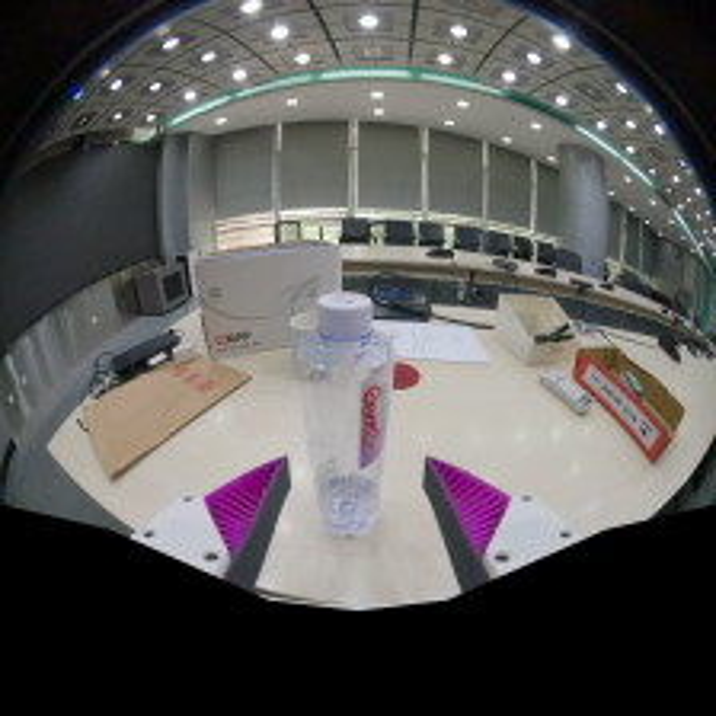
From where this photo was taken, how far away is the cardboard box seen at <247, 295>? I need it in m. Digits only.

0.527

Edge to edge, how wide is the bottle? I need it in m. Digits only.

0.052

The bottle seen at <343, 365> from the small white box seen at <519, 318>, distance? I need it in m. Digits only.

0.625

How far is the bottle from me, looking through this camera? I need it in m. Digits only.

0.154

